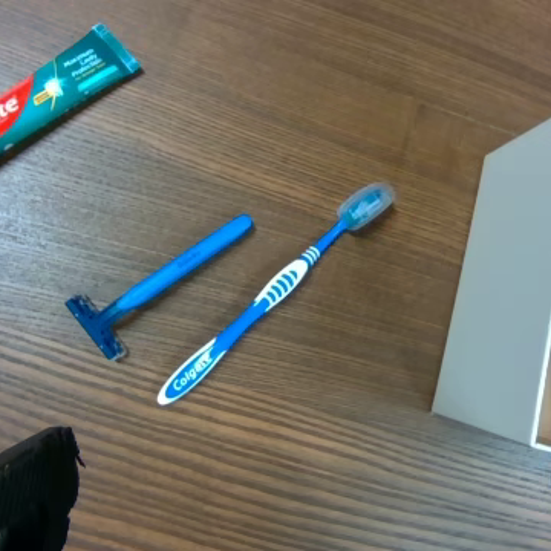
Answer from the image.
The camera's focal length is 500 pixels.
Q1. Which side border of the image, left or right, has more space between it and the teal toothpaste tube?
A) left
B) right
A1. B

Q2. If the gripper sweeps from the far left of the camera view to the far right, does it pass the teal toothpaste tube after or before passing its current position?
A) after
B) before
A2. B

